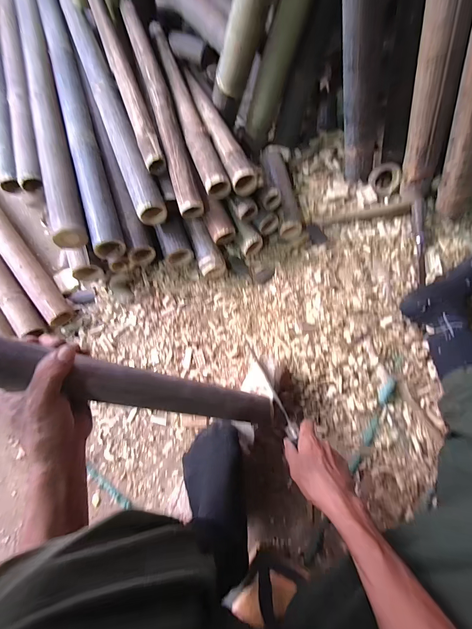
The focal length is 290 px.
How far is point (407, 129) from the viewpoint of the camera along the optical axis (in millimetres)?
633

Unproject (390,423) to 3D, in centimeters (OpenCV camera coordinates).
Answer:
(31.5, 22.3, 58.8)

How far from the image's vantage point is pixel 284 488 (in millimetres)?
561

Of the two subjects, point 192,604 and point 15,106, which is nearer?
point 192,604

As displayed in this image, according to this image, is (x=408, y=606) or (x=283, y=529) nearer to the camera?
(x=408, y=606)

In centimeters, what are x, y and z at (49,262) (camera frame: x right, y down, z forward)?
(-46.6, -13.1, 72.2)

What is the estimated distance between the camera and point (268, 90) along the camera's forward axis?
0.691 meters

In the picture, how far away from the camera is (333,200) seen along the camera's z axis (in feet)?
2.483

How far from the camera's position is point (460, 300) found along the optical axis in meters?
0.598

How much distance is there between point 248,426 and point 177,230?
47.1cm

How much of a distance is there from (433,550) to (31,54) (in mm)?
1386

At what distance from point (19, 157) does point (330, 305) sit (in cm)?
83.7

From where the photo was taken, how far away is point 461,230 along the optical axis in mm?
736

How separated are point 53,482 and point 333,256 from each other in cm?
67.6

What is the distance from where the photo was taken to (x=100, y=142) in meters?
0.717

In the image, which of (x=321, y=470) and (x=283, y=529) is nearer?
(x=321, y=470)

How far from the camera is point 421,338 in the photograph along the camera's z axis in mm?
634

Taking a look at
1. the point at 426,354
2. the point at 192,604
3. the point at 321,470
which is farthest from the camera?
the point at 426,354

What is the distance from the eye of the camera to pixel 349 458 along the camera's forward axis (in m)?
0.575

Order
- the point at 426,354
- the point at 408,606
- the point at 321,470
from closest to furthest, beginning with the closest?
the point at 408,606 < the point at 321,470 < the point at 426,354

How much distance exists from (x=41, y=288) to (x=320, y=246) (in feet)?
2.135

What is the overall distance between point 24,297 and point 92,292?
14.1 centimetres

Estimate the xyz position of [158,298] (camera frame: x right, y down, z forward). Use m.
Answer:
(-0.183, -0.038, 0.681)
